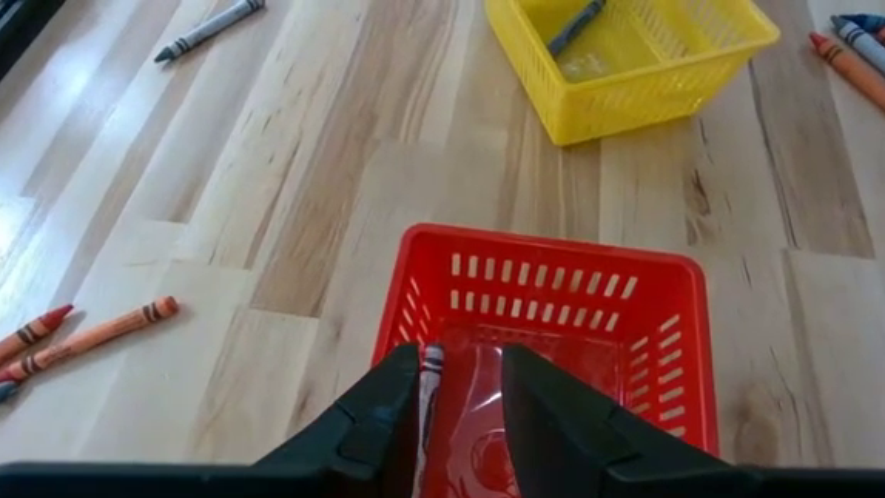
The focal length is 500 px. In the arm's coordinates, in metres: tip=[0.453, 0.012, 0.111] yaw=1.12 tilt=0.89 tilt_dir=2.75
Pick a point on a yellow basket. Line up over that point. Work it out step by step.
Yellow basket: pixel (643, 31)
Going straight down, the gripper lands at: (467, 470)
Gap right in the picture ≈ 0.126 m
Gap up in the picture ≈ 0.262 m
Picture right, in the arm's axes = (cos(yaw), sin(yaw)) = (cos(1.12), sin(1.12)) = (0.436, 0.900)
Picture up, in the arm's axes = (-sin(yaw), cos(yaw)) = (-0.900, 0.436)
Move = gap right * picture right + gap up * picture up = 0.126 * (0.436, 0.900) + 0.262 * (-0.900, 0.436) = (-0.181, 0.228) m
Goal = tip + move = (0.453, 0.012) + (-0.181, 0.228) = (0.272, 0.240) m
Distance to move = sqrt((-0.181)^2 + 0.228^2) = 0.291 m
Already lined up (within 0.02 m)? 0.291 >= 0.02, so no
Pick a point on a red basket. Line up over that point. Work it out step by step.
Red basket: pixel (598, 306)
Going straight down, the gripper lands at: (467, 470)
Gap right in the picture ≈ 0.058 m
Gap up in the picture ≈ 0.061 m
Picture right, in the arm's axes = (cos(yaw), sin(yaw)) = (cos(1.12), sin(1.12)) = (0.436, 0.900)
Picture up, in the arm's axes = (-sin(yaw), cos(yaw)) = (-0.900, 0.436)
Move = gap right * picture right + gap up * picture up = 0.058 * (0.436, 0.900) + 0.061 * (-0.900, 0.436) = (-0.030, 0.079) m
Goal = tip + move = (0.453, 0.012) + (-0.030, 0.079) = (0.423, 0.091) m
Distance to move = sqrt((-0.030)^2 + 0.079^2) = 0.085 m
Already lined up (within 0.02 m)? 0.085 >= 0.02, so no
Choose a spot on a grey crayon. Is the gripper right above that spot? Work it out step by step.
Grey crayon: pixel (178, 51)
Going straight down, the gripper lands at: (467, 470)
Gap right in the picture ≈ -0.187 m
Gap up in the picture ≈ 0.277 m
Picture right, in the arm's axes = (cos(yaw), sin(yaw)) = (cos(1.12), sin(1.12)) = (0.436, 0.900)
Picture up, in the arm's axes = (-sin(yaw), cos(yaw)) = (-0.900, 0.436)
Move = gap right * picture right + gap up * picture up = -0.187 * (0.436, 0.900) + 0.277 * (-0.900, 0.436) = (-0.331, -0.048) m
Goal = tip + move = (0.453, 0.012) + (-0.331, -0.048) = (0.122, -0.036) m
Distance to move = sqrt((-0.331)^2 + (-0.048)^2) = 0.334 m
Lined up (within 0.02 m)? 0.334 >= 0.02, so no
